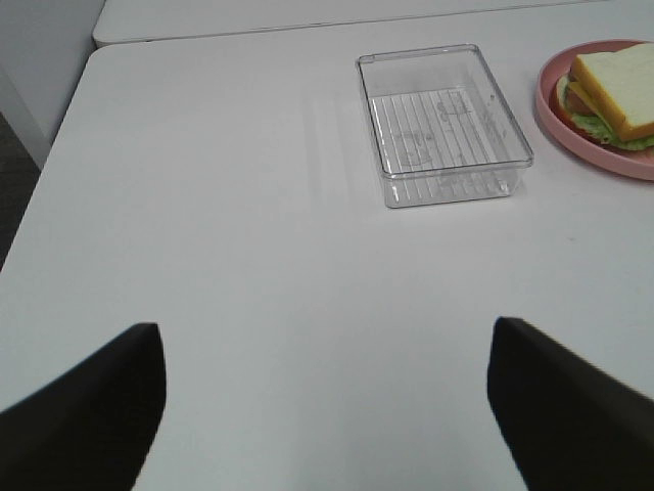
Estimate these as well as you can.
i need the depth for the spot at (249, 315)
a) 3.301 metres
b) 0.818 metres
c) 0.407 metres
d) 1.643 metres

c

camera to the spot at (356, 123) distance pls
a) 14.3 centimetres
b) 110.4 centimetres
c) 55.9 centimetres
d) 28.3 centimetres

c

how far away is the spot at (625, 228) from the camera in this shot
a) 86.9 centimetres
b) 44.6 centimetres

b

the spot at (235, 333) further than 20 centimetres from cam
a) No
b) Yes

b

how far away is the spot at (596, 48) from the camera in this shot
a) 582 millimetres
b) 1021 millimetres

a

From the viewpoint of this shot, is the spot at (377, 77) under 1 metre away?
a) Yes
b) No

a

